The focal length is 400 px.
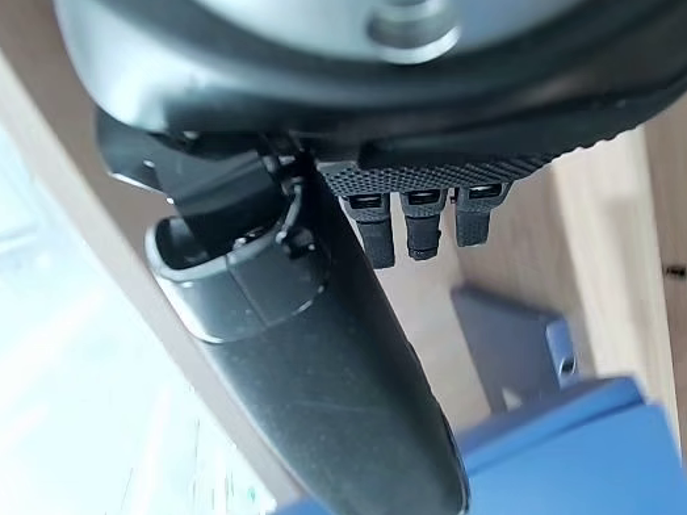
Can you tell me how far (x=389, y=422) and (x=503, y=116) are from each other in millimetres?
55

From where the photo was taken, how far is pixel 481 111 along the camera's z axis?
5.3cm

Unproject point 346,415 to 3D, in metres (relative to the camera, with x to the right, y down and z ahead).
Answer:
(0.000, 0.029, 0.070)

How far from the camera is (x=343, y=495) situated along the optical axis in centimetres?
7.9

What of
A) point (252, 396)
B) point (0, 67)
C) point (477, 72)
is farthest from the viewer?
point (0, 67)

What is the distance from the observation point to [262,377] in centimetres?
6.6

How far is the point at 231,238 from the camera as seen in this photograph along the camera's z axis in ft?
0.203

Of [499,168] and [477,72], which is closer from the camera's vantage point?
[477,72]

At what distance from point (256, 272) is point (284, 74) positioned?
2.6cm

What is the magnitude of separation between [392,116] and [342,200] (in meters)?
0.062

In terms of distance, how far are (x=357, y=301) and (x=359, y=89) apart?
32 millimetres

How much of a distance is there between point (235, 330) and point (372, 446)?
0.035m

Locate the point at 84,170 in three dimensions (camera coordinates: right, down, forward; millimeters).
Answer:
(-112, -37, 187)

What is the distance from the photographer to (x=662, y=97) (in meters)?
0.054

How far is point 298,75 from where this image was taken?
0.158 ft

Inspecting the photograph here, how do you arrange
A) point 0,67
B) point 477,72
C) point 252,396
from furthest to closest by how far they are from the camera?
1. point 0,67
2. point 252,396
3. point 477,72

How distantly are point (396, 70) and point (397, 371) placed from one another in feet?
0.162

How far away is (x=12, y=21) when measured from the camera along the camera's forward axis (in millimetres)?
187

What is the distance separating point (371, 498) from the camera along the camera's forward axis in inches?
3.17

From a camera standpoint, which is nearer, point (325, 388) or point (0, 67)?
point (325, 388)

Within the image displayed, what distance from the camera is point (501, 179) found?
0.082 metres

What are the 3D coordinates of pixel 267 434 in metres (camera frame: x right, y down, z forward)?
(-0.014, 0.033, 0.073)
